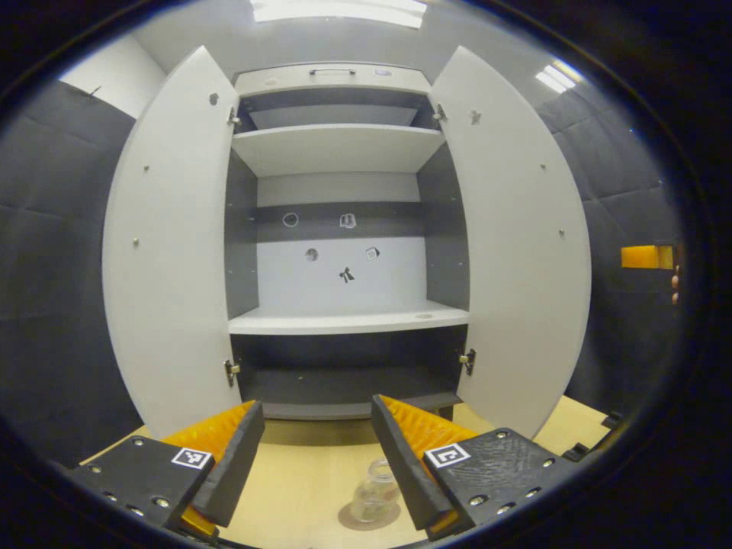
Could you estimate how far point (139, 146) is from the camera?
0.470 feet

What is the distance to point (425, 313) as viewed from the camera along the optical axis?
20.84 inches

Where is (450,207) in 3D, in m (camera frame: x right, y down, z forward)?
(0.214, -0.186, 0.560)

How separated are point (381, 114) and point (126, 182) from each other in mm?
701

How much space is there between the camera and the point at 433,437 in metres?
0.092

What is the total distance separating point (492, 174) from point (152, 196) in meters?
0.512

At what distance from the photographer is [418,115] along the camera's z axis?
1.894ft

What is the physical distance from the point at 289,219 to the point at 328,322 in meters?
0.405

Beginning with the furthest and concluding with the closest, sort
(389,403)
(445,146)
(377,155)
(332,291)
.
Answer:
(332,291) > (377,155) > (445,146) > (389,403)

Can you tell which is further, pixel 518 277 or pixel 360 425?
pixel 360 425

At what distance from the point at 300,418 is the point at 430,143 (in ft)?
2.567

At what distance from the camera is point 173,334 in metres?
0.232

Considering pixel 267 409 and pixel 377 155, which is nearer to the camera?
pixel 267 409

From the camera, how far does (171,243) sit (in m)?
0.239

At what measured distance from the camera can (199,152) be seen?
282 millimetres

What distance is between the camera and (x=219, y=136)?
0.341 meters

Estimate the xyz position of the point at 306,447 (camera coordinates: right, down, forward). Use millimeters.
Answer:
(-110, 458, 418)

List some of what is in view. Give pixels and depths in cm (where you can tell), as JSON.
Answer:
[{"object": "cabinet", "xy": [342, 229], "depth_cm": 71.6}, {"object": "coaster", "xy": [364, 520]}, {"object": "bottle", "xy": [376, 493]}]
